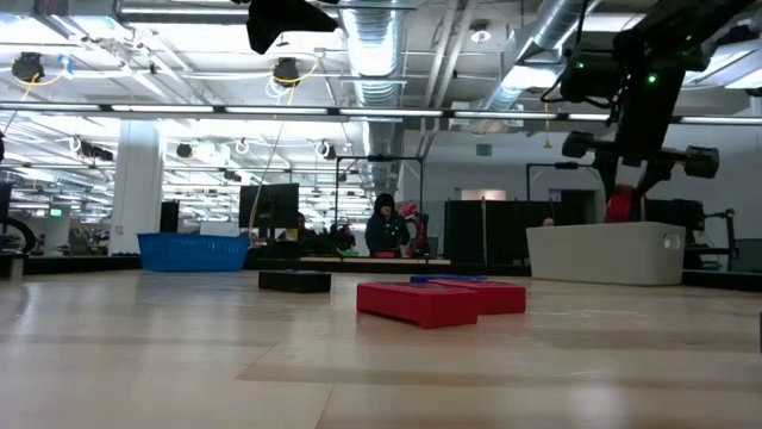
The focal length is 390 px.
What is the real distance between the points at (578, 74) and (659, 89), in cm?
9.3
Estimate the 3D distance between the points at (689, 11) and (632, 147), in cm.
15.9
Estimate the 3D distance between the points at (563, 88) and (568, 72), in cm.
2.4
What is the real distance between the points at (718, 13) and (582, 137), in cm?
19.0
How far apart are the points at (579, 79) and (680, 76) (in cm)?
10.7
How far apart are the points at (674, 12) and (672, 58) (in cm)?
5.0
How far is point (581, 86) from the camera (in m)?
0.513
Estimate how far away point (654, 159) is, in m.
0.514
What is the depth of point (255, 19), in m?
0.414
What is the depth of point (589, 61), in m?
0.501
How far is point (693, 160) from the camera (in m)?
0.482
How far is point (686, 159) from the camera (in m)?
0.486
